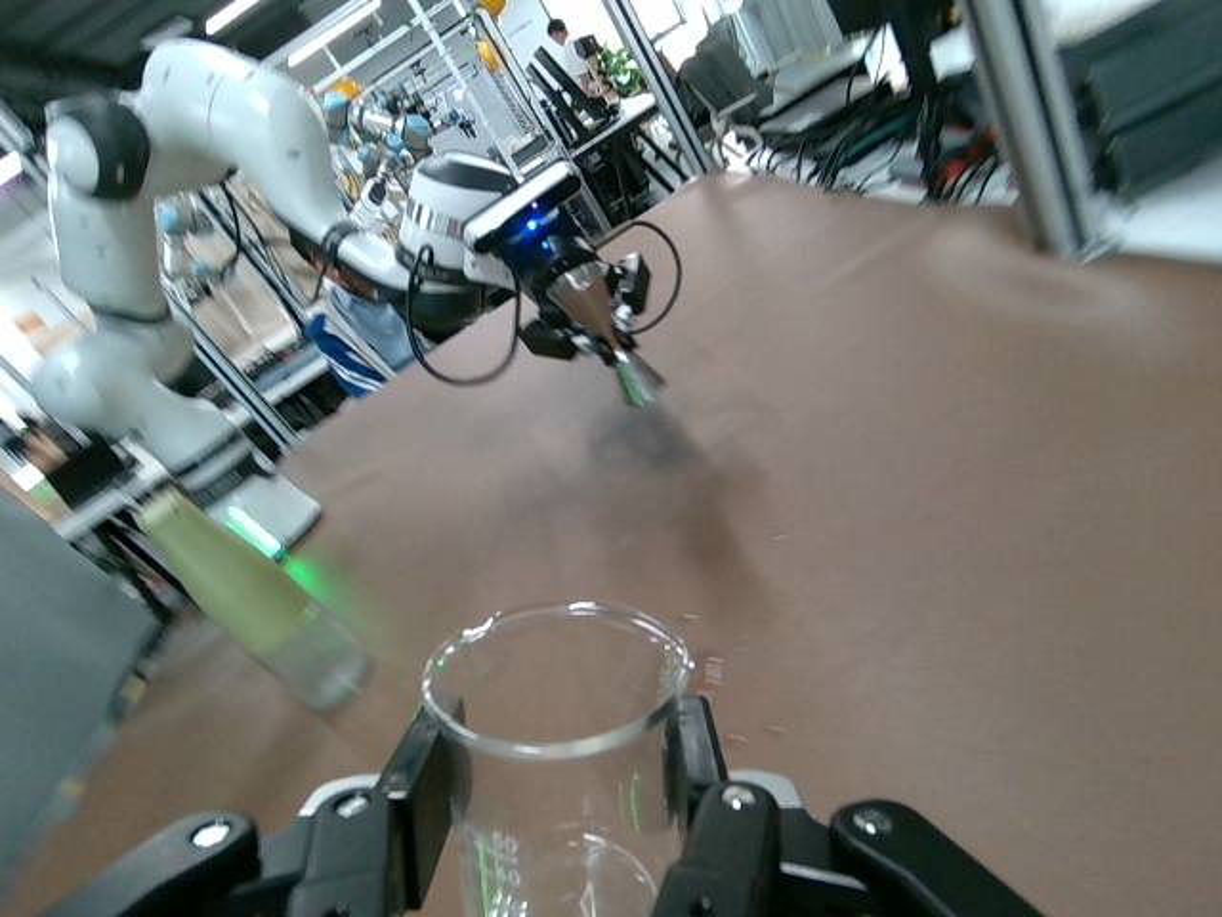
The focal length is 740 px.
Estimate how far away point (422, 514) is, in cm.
95.6
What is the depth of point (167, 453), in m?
1.01
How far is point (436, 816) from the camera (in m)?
0.13
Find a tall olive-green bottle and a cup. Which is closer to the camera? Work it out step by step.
Tall olive-green bottle: at (239, 587), depth ≈ 62.1 cm
Cup: at (600, 835), depth ≈ 13.4 cm
Depths: 13.4 < 62.1
Closer: cup
